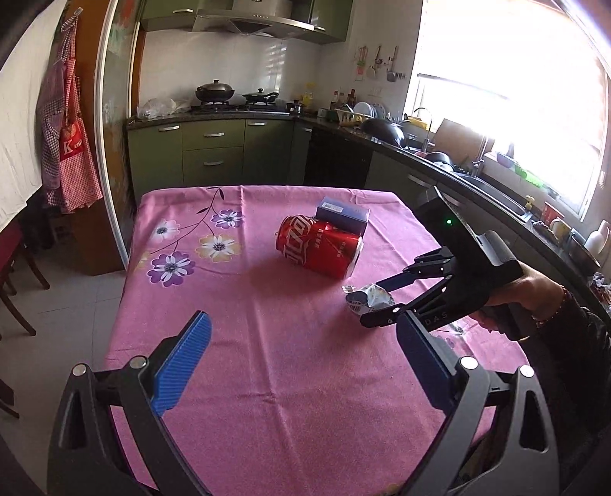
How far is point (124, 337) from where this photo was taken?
19.8cm

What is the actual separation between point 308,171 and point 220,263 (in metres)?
1.468

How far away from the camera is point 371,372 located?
0.226m

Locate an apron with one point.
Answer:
(70, 151)

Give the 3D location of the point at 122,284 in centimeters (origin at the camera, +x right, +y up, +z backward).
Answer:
(-105.3, -20.8, -105.0)

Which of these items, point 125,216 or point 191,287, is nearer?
point 191,287

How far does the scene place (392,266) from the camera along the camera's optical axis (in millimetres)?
389

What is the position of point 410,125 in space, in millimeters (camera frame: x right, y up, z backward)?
(744, 867, -1390)

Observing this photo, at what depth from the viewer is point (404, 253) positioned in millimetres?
430

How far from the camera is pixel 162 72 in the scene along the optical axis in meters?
1.302

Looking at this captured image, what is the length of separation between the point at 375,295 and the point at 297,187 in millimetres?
344

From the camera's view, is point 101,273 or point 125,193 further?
point 125,193

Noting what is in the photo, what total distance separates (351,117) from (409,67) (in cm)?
64.7

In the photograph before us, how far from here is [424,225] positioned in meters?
0.178

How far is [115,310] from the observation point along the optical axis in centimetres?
91.1

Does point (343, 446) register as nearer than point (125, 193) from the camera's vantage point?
Yes

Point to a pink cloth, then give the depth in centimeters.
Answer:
(266, 343), 24.0 centimeters

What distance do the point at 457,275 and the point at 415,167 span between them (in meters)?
0.907

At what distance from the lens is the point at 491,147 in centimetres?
96.4
